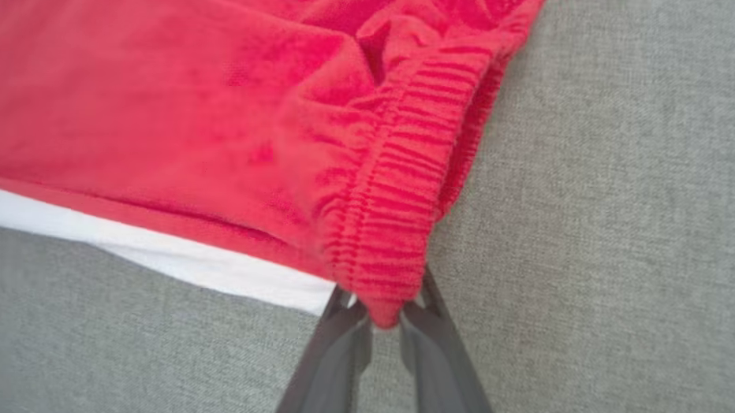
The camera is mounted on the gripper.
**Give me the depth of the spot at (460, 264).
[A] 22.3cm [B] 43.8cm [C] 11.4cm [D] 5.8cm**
C

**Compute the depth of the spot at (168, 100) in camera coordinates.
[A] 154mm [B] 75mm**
A

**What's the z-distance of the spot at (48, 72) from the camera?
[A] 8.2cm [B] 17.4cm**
B

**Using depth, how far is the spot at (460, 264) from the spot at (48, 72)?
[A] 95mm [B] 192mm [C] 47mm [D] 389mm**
B

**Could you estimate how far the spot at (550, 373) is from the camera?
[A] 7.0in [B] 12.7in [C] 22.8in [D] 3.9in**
D

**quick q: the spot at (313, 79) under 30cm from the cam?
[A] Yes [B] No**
A

